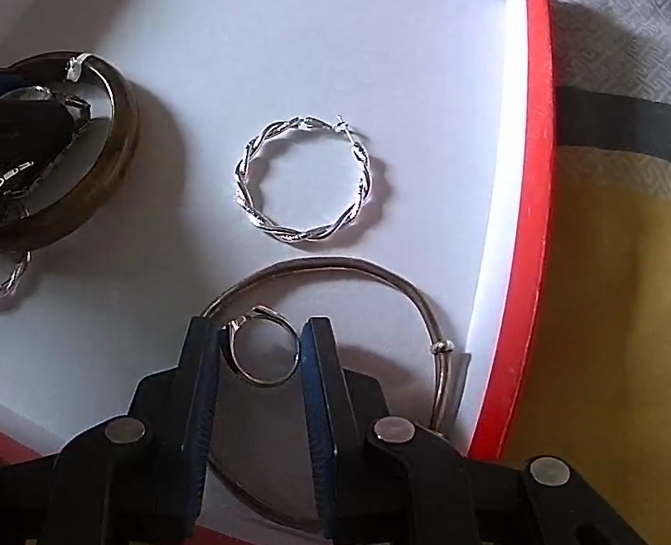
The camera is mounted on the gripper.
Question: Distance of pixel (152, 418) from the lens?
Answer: about 8 centimetres

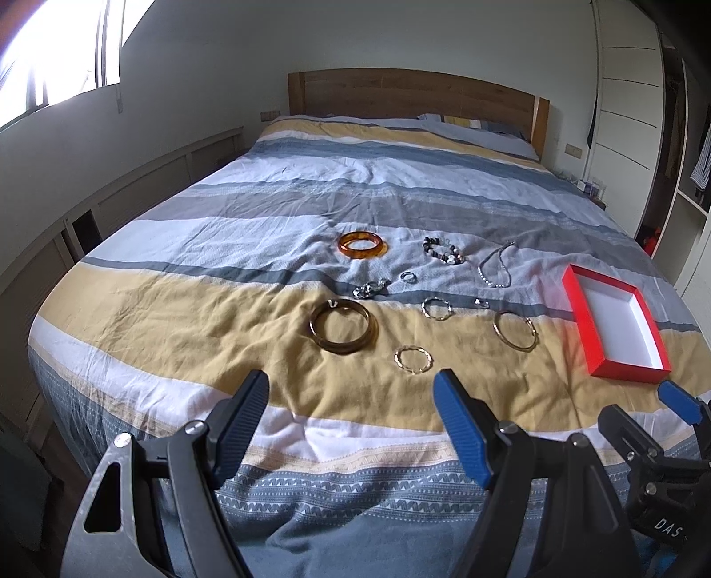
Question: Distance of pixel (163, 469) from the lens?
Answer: about 5 centimetres

